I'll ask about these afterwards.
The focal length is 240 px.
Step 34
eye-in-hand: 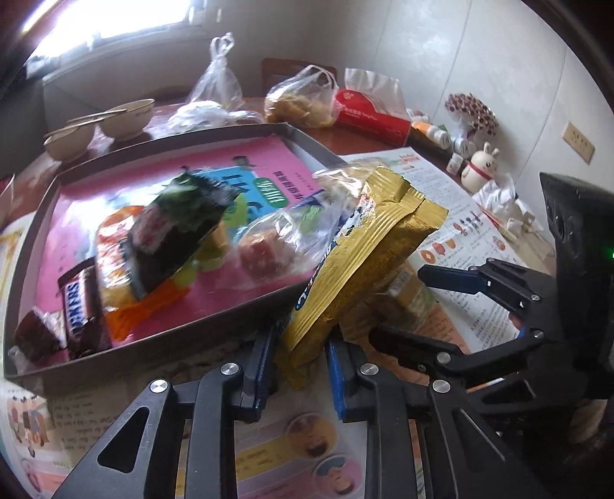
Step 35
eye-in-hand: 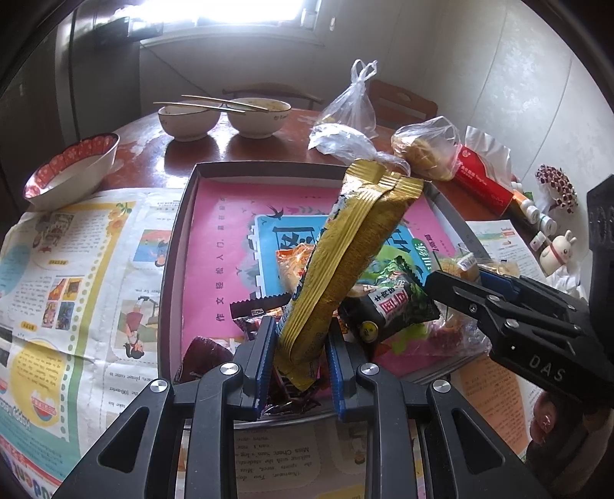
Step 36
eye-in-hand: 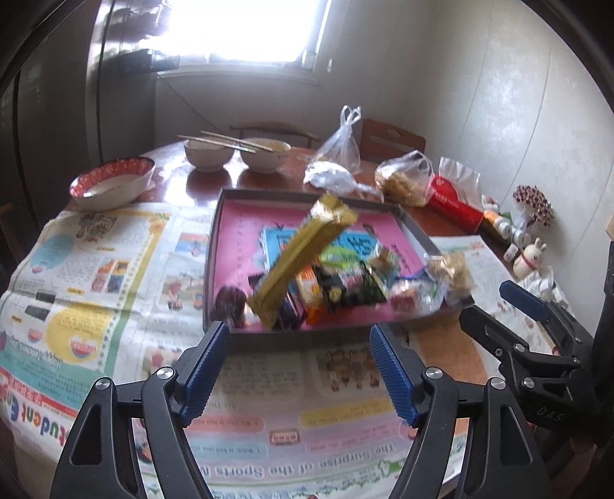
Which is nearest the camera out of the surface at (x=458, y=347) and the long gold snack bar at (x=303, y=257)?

the long gold snack bar at (x=303, y=257)

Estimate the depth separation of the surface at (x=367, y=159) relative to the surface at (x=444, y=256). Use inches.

36.0 in

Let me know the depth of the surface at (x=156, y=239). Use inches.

10.5 in

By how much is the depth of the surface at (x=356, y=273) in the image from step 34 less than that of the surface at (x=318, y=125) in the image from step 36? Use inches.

43.9 in

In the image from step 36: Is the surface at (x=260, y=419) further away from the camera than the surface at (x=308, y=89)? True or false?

false

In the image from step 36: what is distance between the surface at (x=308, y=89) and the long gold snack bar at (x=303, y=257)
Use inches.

51.2 in

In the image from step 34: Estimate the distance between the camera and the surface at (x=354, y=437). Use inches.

4.0 in

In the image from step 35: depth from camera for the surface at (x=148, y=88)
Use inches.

29.5 in

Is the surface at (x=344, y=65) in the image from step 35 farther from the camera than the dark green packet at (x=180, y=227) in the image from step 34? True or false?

true

